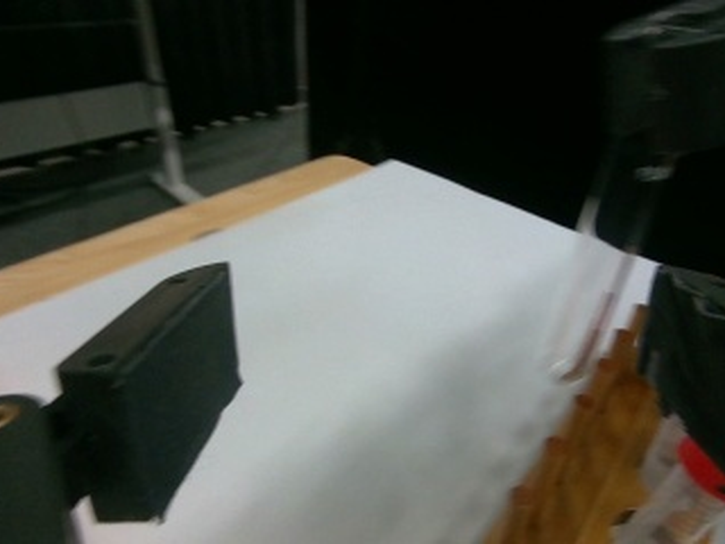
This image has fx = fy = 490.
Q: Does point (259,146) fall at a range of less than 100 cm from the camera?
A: Nope.
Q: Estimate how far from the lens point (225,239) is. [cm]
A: 45.4 cm.
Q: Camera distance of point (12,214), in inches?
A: Estimated at 66.1 in.
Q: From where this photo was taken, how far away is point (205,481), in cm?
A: It's 26.1 cm away.
